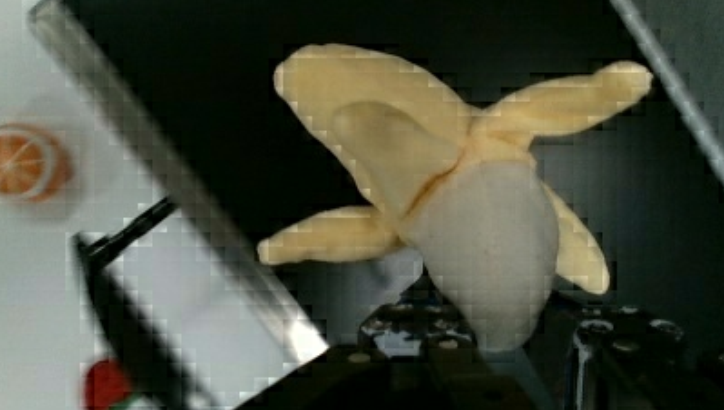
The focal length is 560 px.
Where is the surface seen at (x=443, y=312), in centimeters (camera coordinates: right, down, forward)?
(1.9, 2.6, 13.3)

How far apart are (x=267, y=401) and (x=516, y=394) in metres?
0.040

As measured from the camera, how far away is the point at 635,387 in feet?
0.336

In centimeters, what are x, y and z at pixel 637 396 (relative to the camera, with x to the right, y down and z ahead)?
(5.0, 3.5, 10.2)

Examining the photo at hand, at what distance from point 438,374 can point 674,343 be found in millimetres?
53

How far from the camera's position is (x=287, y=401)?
9.2 centimetres

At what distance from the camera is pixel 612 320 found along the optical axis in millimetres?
130

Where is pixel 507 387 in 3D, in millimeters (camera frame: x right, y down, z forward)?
(23, 29, 88)

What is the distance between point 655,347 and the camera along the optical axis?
11.2 cm

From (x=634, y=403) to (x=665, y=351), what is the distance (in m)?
0.014

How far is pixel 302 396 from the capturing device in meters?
0.094

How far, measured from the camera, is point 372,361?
108 mm

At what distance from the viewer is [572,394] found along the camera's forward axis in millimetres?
136

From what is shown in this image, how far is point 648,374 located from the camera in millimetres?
101

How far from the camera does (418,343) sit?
114 mm
